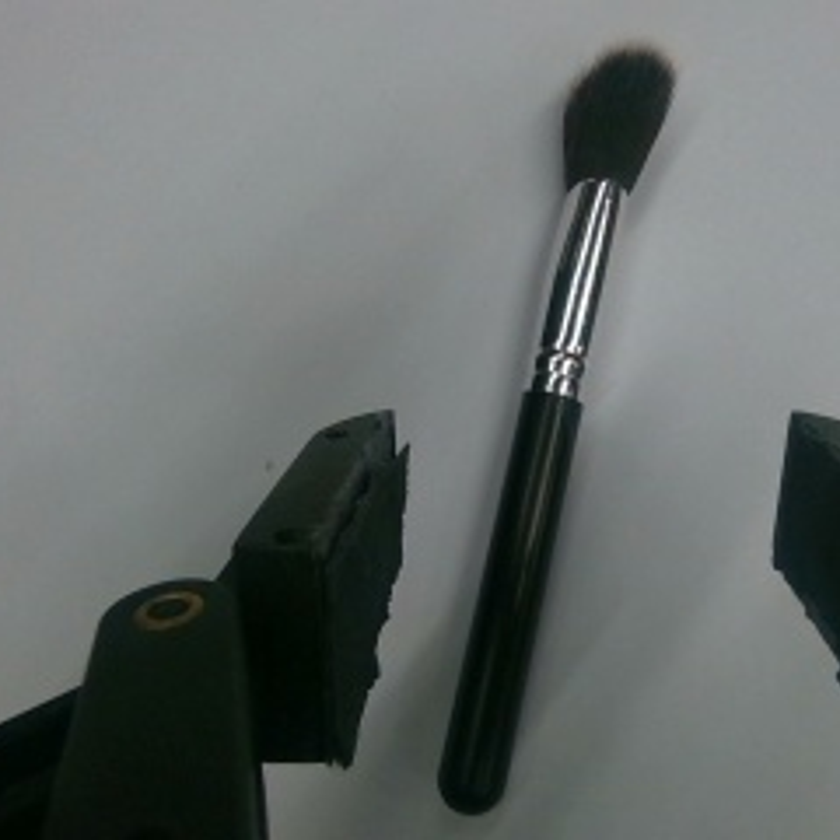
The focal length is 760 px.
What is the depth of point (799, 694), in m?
0.140
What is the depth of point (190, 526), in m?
0.147
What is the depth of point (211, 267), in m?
0.161
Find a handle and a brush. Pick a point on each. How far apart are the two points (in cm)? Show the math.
Handle: pixel (512, 589), depth ~ 13.6 cm
Brush: pixel (624, 89), depth ~ 15.5 cm
Difference across the image ~ 10.1 cm
Depth difference = 15.5 - 13.6 = 1.9 cm
Straight-line distance = sqrt(difference across the image**2 + depth difference**2) = sqrt(10.1**2 + 1.9**2) = 10.3 cm
